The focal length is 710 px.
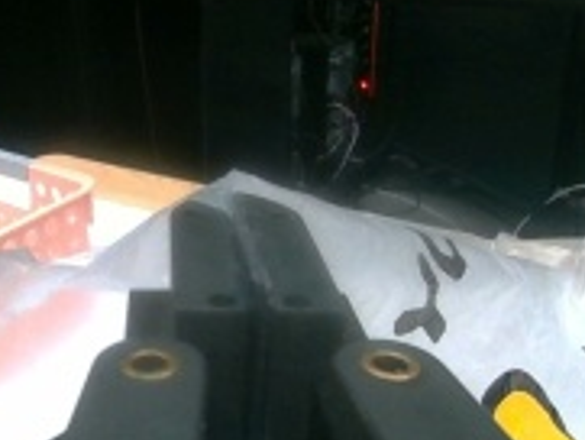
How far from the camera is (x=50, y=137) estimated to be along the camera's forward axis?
149.0cm

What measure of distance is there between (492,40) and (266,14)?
0.57 meters

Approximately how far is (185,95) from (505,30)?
79.9 cm

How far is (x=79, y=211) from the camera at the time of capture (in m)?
0.39

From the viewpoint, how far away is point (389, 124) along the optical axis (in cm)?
208.5

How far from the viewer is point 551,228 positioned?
178.8 centimetres

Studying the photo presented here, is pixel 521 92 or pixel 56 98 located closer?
pixel 56 98

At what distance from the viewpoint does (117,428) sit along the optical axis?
6.2 centimetres

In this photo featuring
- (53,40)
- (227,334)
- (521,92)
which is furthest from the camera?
(521,92)

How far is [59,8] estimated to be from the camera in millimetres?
1366

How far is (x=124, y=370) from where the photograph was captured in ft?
0.24

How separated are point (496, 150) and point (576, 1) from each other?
34.91 inches

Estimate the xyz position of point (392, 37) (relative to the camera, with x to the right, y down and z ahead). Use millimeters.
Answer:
(262, -499, 2000)

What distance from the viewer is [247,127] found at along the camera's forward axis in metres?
1.62

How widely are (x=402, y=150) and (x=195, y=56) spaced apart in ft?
2.77

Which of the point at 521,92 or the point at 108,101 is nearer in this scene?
the point at 108,101

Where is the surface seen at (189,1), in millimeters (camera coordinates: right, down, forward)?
(-206, -429, 1373)

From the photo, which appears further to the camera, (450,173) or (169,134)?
(450,173)

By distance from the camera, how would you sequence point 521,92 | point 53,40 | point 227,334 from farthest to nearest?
1. point 521,92
2. point 53,40
3. point 227,334

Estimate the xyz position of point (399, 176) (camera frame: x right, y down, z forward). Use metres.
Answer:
(0.291, -0.123, 2.080)

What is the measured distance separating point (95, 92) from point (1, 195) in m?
1.03

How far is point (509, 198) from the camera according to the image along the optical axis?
6.135ft

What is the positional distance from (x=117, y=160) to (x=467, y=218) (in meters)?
0.90
